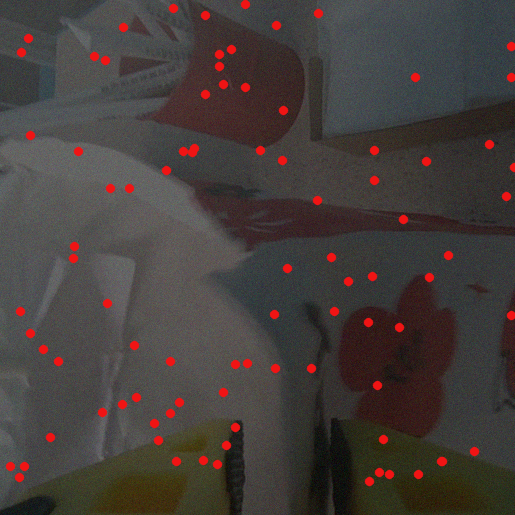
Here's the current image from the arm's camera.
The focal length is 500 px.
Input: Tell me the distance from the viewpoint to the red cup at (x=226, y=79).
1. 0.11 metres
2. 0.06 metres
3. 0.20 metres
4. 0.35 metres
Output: 4
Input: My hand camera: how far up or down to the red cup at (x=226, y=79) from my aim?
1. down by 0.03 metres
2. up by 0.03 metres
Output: 2
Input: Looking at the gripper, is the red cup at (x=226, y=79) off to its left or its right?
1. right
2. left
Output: 2
